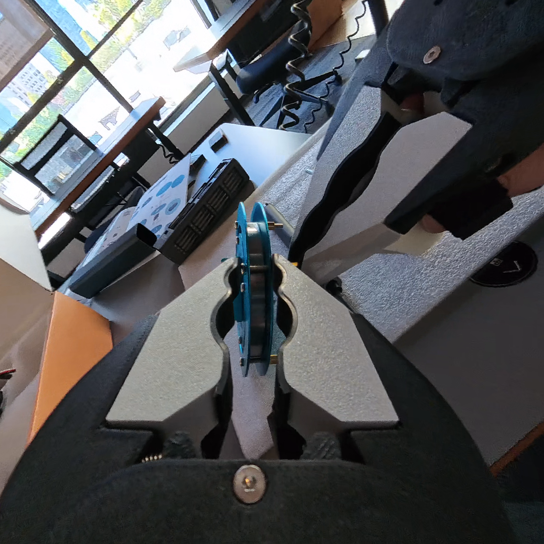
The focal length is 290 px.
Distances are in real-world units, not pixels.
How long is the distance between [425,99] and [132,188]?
2.14m

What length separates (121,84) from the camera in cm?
290.6

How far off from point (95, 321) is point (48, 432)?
1.289 feet

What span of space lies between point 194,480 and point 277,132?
0.51 metres

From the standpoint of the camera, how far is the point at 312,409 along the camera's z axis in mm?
66

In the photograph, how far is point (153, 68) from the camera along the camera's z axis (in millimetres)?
2985

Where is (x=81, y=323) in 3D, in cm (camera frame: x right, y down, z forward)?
(-25.3, 6.9, 36.2)

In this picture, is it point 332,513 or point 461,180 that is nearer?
point 332,513

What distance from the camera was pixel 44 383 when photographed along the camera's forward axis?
23.6 centimetres

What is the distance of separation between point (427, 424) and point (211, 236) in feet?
1.19

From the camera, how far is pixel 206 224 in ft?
1.33

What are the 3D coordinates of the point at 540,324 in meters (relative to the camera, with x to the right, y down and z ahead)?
(0.134, 0.027, 0.149)

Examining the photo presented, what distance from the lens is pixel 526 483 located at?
0.613 ft

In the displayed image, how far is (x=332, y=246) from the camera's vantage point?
137 mm

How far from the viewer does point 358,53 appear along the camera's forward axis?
2271 mm

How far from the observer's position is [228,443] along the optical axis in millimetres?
201

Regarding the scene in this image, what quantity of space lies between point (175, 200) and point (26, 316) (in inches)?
12.08

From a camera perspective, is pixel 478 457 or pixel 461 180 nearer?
pixel 478 457

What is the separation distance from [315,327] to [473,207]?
3.36 inches

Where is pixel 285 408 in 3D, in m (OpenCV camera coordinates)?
(0.003, 0.035, 0.072)

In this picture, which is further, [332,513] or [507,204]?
[507,204]
